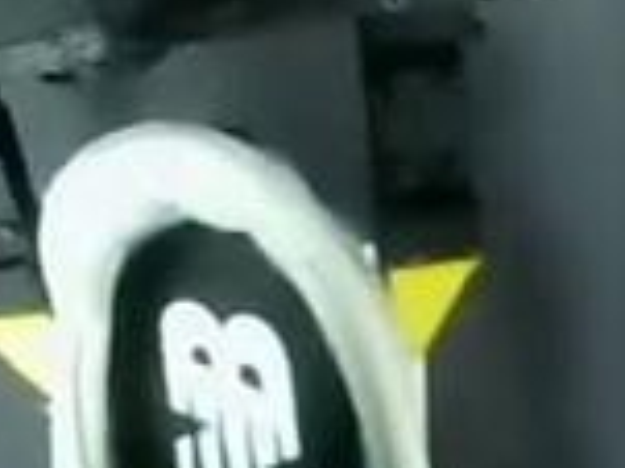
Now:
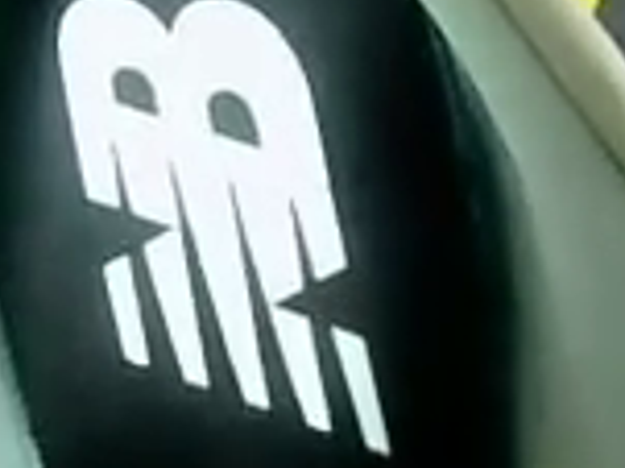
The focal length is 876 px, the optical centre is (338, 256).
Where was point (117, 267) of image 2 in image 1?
[182, 442]
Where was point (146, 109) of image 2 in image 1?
[206, 366]
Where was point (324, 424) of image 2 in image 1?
out of view
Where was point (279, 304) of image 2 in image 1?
out of view
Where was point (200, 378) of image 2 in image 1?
out of view
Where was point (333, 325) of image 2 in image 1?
out of view
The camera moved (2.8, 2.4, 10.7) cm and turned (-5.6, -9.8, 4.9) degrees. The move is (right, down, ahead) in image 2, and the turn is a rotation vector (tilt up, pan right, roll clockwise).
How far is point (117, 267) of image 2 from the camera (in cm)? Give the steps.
In image 1: (182, 442)
Lens distortion: small
With the camera's turn undone = (182, 442) rotated by (5.6, 9.8, -4.9) degrees = (347, 358)
Parallax in x = 347 − 117 = 230 px
Pixels from centre = 347 − 338 = 9 px
Depth = (focal length × move right − pixels from centre × move ahead) / parallax = (876 × 2.8 − 9 × 10.7) / 230 = (2452.8 − 96.3) / 230 = 2356.5 / 230 = 10.2 cm
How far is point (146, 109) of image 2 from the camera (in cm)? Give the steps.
In image 1: (206, 366)
Lens distortion: small
With the camera's turn undone = (206, 366) rotated by (5.6, 9.8, -4.9) degrees = (363, 283)
Parallax in x = 363 − 146 = 217 px
Pixels from centre = 363 − 338 = 25 px
Depth = (focal length × move right − pixels from centre × move ahead) / parallax = (876 × 2.8 − 25 × 10.7) / 217 = (2452.8 − 267.5) / 217 = 2185.3 / 217 = 10.1 cm
